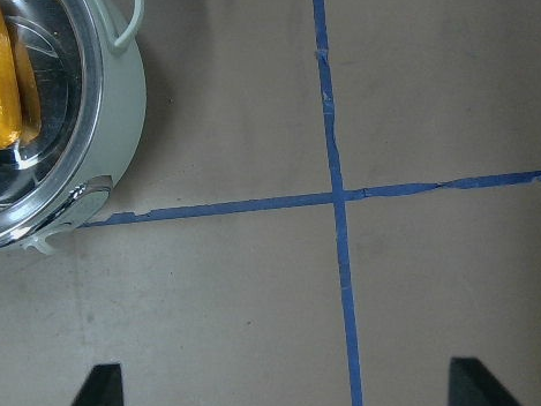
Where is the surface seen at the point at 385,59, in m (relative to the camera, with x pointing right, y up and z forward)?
(0.104, 0.129, 0.479)

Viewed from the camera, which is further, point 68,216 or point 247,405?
point 247,405

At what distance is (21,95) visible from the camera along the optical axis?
0.435 metres

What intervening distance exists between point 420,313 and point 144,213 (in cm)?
26.9

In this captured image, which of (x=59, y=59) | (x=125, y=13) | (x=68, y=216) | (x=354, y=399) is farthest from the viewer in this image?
(x=354, y=399)

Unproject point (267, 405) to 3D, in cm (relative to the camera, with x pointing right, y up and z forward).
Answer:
(-0.4, -18.9, 50.8)

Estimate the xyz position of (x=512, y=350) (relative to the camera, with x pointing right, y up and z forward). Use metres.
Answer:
(0.220, -0.133, 0.501)

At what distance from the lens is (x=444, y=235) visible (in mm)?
493

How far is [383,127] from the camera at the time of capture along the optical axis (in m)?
0.485

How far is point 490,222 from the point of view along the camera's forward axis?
0.491m

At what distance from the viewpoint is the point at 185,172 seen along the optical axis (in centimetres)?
49.0

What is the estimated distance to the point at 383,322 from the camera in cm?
50.0

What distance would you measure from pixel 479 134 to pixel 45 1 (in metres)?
0.388

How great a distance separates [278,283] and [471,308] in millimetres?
176

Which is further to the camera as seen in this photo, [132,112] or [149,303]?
[149,303]

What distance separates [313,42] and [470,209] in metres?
0.207

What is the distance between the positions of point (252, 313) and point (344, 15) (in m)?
0.285

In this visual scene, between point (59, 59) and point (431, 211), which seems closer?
point (59, 59)

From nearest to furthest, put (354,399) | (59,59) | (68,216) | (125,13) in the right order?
(68,216) → (59,59) → (125,13) → (354,399)

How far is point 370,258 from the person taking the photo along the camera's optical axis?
0.495 meters

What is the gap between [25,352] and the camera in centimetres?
50.7

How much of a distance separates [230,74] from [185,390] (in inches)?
11.75

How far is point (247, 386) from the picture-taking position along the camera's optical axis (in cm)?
50.7
